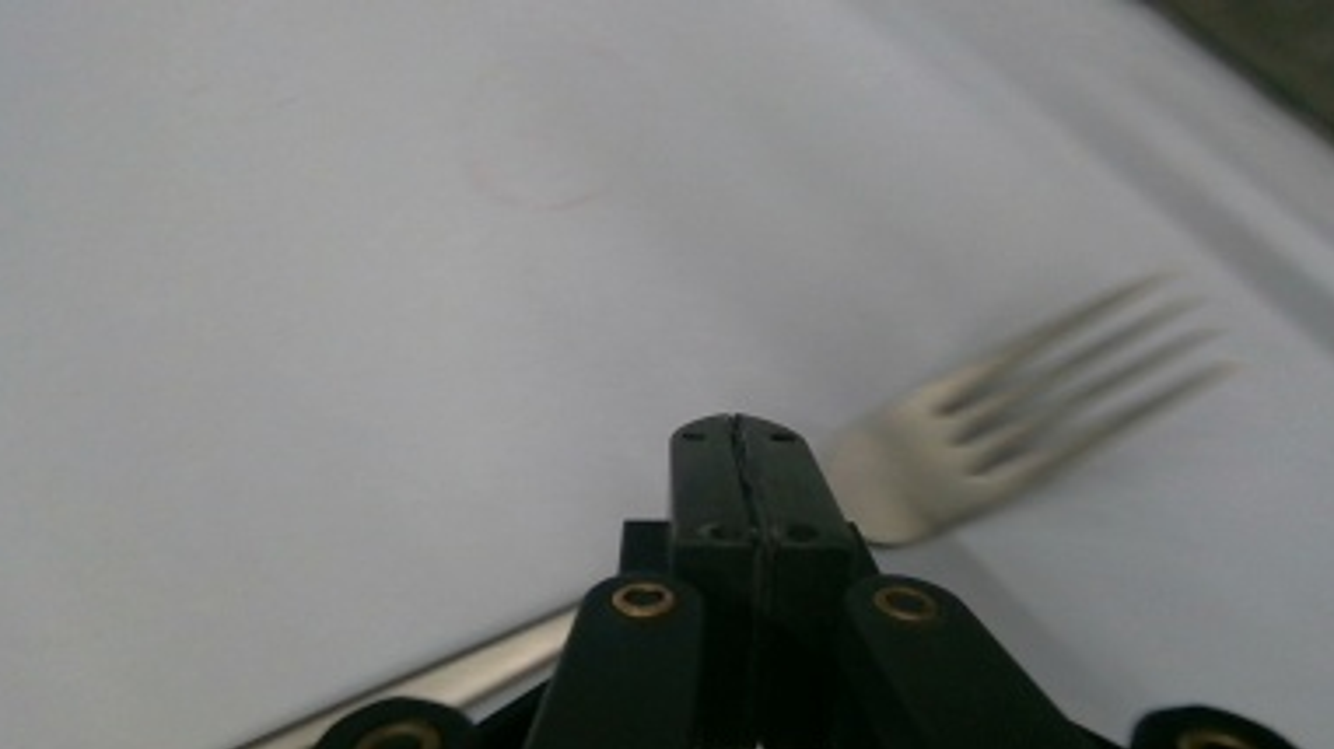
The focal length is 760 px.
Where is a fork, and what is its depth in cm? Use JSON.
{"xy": [978, 435], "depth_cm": 13.2}
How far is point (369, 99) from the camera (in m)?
0.163
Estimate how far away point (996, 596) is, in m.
0.126
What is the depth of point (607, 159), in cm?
15.4
